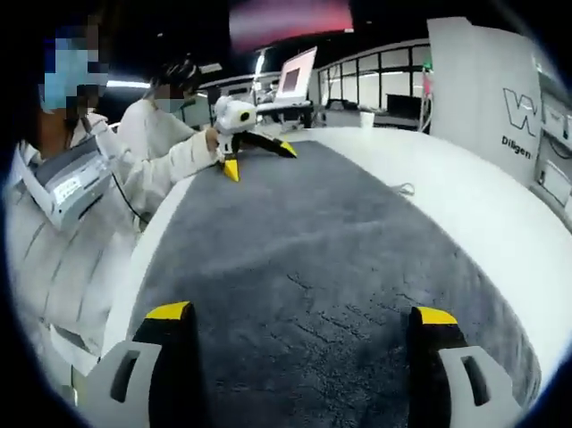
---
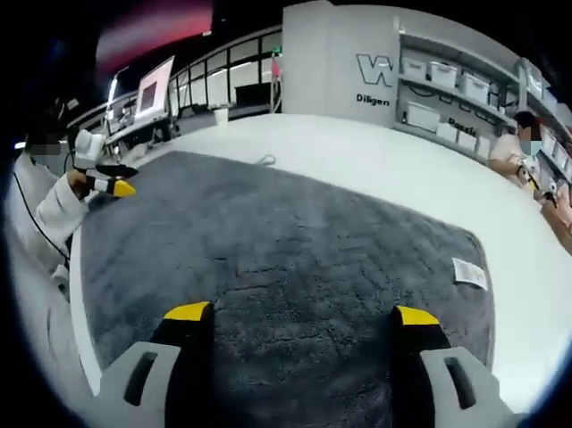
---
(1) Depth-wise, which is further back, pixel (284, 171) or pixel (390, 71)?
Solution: pixel (390, 71)
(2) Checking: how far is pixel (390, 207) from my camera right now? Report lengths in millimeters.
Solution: 211
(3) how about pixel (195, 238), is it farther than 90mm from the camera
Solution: yes
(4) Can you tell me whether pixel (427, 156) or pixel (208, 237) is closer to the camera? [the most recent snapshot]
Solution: pixel (208, 237)
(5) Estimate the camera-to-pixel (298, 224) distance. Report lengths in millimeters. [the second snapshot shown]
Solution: 185
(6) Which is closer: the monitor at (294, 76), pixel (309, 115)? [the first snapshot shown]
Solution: monitor at (294, 76)
